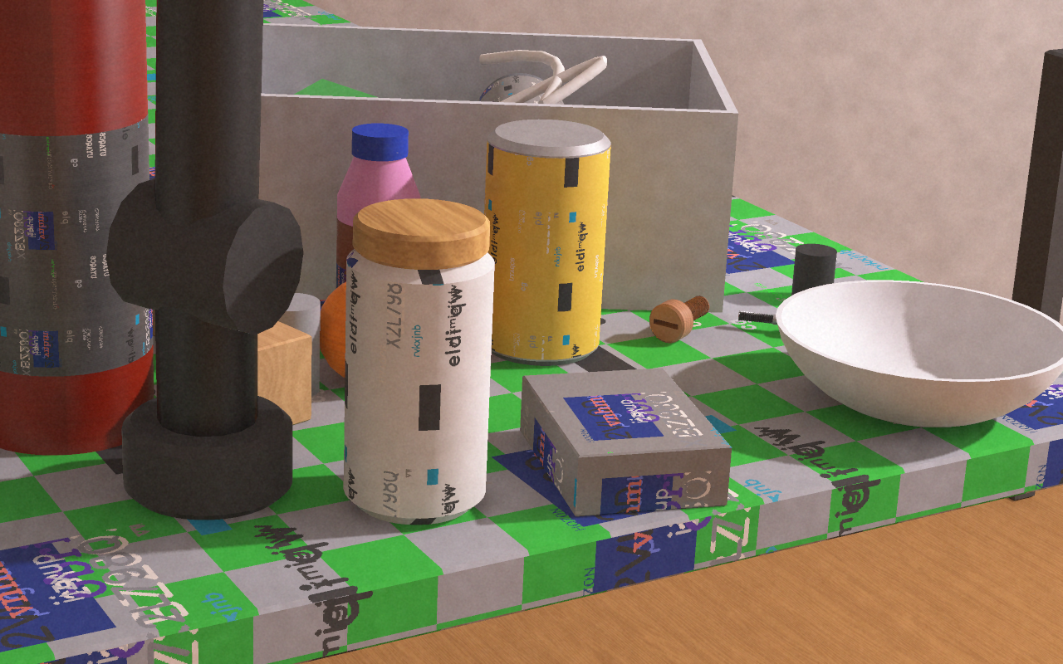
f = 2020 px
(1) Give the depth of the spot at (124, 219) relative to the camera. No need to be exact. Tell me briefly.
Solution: The depth is 0.88 m.
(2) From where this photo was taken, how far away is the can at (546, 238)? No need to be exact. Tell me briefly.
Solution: Looks like 1.06 m.
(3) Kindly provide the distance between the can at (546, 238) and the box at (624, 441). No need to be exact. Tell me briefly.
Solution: My estimate is 0.18 m.
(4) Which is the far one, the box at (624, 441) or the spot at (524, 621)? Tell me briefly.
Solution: The spot at (524, 621) is more distant.
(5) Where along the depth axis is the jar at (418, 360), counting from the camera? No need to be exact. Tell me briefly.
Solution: About 0.87 m from the camera.
